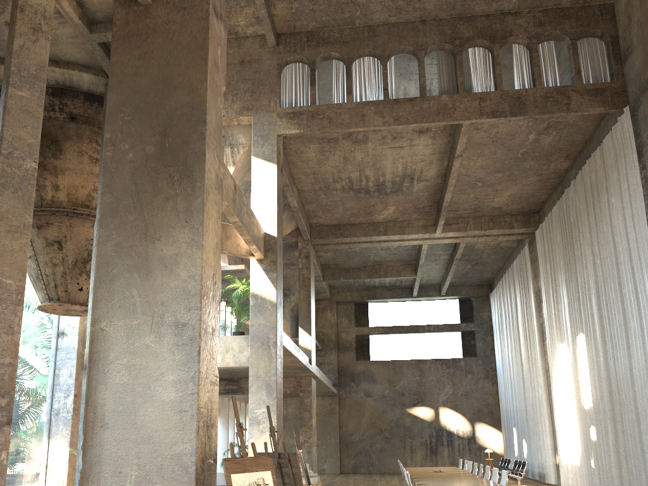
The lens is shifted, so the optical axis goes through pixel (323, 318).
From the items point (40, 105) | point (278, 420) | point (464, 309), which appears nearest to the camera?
point (40, 105)

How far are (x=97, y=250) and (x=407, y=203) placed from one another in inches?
568

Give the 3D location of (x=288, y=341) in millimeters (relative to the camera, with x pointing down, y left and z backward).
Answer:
(632, 974, -15151)

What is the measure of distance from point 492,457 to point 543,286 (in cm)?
1144

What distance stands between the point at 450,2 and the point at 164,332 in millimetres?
11618

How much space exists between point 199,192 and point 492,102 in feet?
31.7

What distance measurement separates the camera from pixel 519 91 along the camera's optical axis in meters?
12.8

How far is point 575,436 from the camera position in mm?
16280

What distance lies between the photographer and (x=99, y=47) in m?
6.64

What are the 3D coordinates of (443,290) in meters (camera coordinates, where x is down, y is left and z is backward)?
(-1.39, -5.94, -27.55)

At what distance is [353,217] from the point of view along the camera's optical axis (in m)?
19.7

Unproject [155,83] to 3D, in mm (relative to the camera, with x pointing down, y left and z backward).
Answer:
(-2459, 1758, -5821)

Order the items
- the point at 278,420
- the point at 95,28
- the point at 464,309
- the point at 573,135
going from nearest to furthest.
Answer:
the point at 95,28 → the point at 278,420 → the point at 573,135 → the point at 464,309

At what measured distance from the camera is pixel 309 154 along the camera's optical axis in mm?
15288

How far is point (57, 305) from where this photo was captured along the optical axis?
26.5 ft

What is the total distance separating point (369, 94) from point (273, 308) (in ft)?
19.1

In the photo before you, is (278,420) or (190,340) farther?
(278,420)

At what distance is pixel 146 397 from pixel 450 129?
11.7m

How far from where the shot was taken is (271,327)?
12234mm

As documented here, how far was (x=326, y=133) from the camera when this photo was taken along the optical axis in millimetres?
14290

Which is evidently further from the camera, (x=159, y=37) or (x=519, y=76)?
(x=519, y=76)

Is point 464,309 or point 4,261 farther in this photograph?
point 464,309

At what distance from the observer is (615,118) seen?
1314 centimetres
